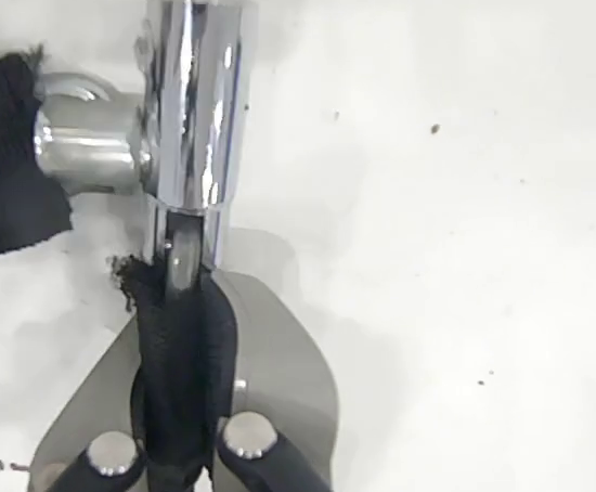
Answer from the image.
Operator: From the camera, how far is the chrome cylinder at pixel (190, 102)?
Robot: 8.3 cm
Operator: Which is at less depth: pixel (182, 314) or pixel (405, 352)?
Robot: Pixel (182, 314)
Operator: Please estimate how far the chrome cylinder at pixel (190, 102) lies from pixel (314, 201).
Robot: 4.2 cm
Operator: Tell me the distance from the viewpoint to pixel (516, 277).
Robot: 13.8 cm
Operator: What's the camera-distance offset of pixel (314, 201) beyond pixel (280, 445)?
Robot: 3.6 cm
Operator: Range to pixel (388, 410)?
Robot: 15.1 cm
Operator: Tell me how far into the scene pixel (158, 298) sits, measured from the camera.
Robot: 9.7 cm
